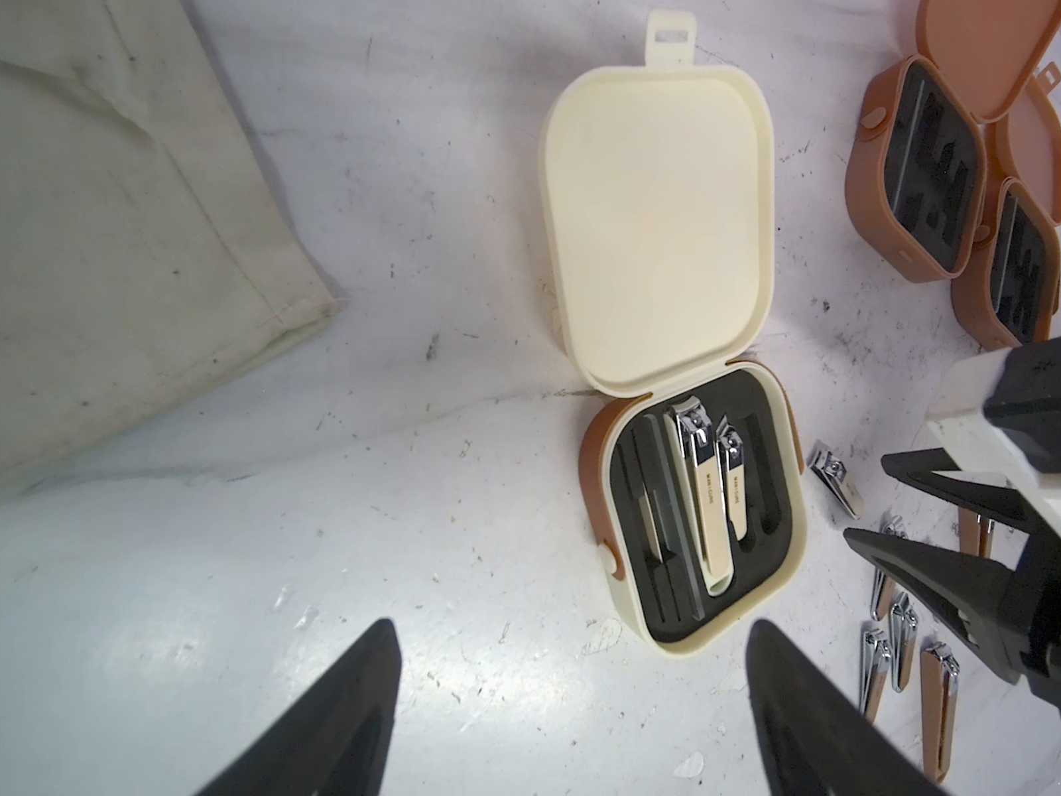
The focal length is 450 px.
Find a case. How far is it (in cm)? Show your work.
Pixel: (658, 139)
Edges: (644, 65), (719, 633)
Apparent size = sqrt((719 - 644)**2 + (633 - 65)**2) = 573 px
Real size ~ 21.9 cm
Distance from the camera = focal length * real size / apparent size = 450 * 21.9 / 573 = 17.2 cm
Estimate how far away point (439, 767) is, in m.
0.164
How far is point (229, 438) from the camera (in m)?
0.136
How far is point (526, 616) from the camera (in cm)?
18.0
